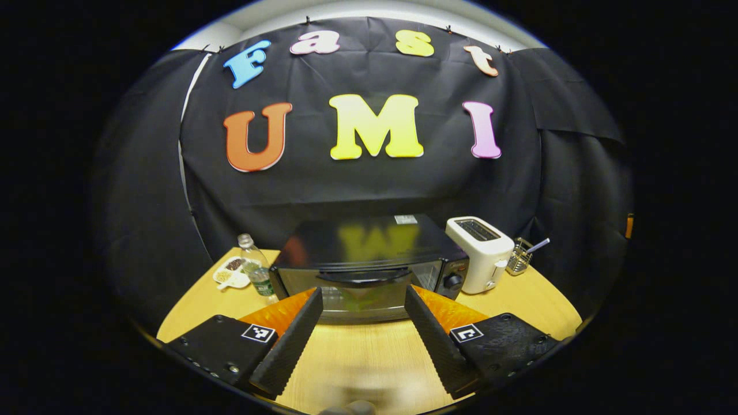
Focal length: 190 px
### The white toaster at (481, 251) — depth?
It's 31.8 centimetres away.

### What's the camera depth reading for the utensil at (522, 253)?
38.9 centimetres.

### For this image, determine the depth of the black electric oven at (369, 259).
I'd say 26.3 centimetres.

